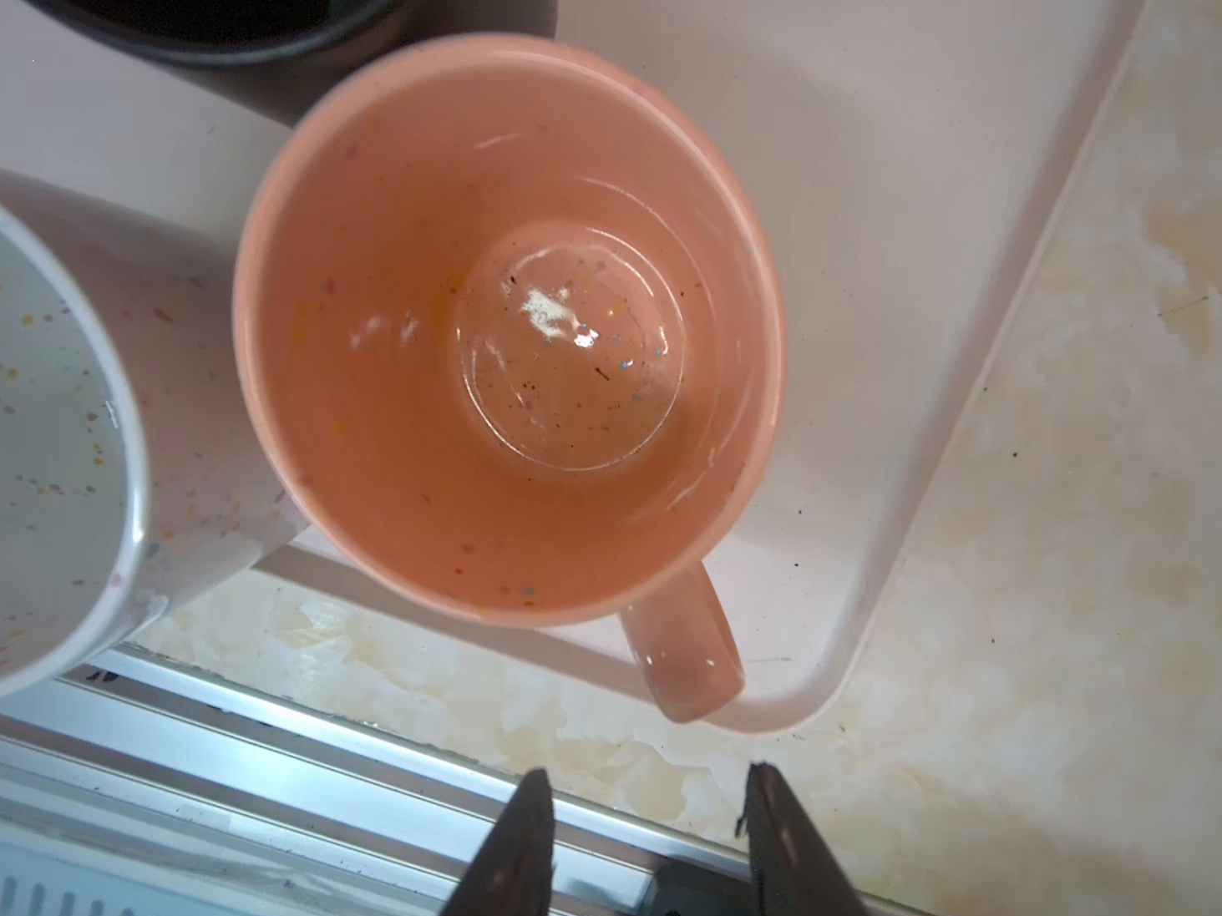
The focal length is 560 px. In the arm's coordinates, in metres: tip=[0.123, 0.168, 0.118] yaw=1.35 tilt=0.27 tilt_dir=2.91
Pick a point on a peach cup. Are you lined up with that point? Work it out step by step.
Peach cup: at (509, 321)
Spot straight below the gripper: (640, 567)
Error right in the picture: about -0.036 m
Error up in the picture: about 0.078 m
Picture right, in the arm's axes = (cos(yaw), sin(yaw)) = (cos(1.35), sin(1.35)) = (0.219, 0.976)
Picture up, in the arm's axes = (-sin(yaw), cos(yaw)) = (-0.976, 0.219)
Move = error right * picture right + error up * picture up = -0.036 * (0.219, 0.976) + 0.078 * (-0.976, 0.219) = (-0.084, -0.018) m
Goal = tip + move = (0.123, 0.168) + (-0.084, -0.018) = (0.039, 0.150) m
Distance to move = sqrt((-0.084)^2 + (-0.018)^2) = 0.086 m
Lined up (within 0.02 m)? 0.086 >= 0.02, so no
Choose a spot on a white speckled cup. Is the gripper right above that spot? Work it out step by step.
White speckled cup: at (58, 488)
Spot straight below the gripper: (640, 567)
Error right in the picture: about -0.166 m
Error up in the picture: about 0.035 m
Picture right, in the arm's axes = (cos(yaw), sin(yaw)) = (cos(1.35), sin(1.35)) = (0.219, 0.976)
Picture up, in the arm's axes = (-sin(yaw), cos(yaw)) = (-0.976, 0.219)
Move = error right * picture right + error up * picture up = -0.166 * (0.219, 0.976) + 0.035 * (-0.976, 0.219) = (-0.071, -0.154) m
Goal = tip + move = (0.123, 0.168) + (-0.071, -0.154) = (0.052, 0.014) m
Distance to move = sqrt((-0.071)^2 + (-0.154)^2) = 0.170 m
Lined up (within 0.02 m)? 0.170 >= 0.02, so no
